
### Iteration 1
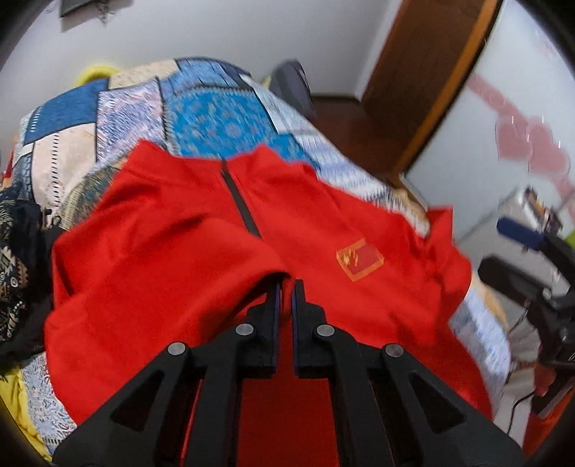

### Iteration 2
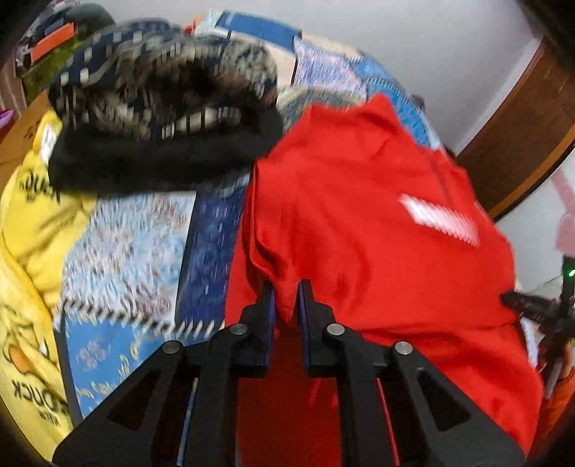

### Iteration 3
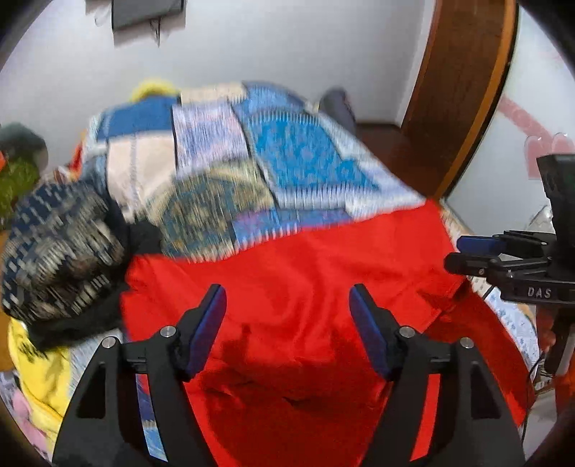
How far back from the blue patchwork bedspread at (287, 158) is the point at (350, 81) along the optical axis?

902 mm.

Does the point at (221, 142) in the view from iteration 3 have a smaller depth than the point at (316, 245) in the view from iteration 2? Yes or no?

No.

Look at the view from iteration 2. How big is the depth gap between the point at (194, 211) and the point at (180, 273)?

37 mm.

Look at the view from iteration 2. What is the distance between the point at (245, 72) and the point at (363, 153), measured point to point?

154 mm.

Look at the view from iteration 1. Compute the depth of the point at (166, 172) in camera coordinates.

228 mm.

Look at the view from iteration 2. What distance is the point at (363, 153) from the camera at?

231 mm.

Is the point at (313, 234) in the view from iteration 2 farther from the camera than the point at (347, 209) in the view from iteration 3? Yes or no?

No.

